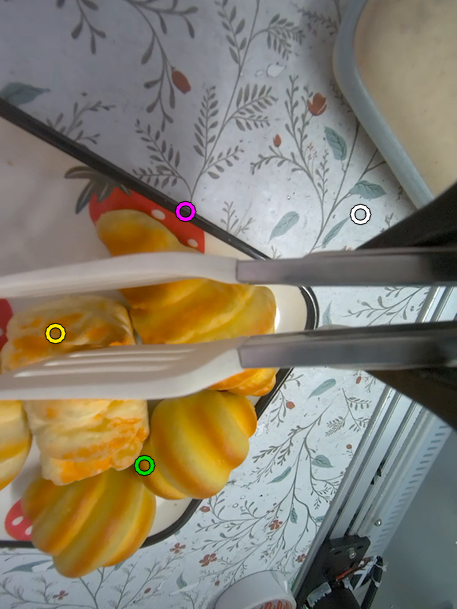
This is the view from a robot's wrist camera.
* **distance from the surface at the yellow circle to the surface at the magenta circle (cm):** 8.9
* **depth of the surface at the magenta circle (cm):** 14.6
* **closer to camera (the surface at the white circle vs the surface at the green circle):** surface at the green circle
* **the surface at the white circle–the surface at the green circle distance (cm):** 23.0
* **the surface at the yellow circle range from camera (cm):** 11.7
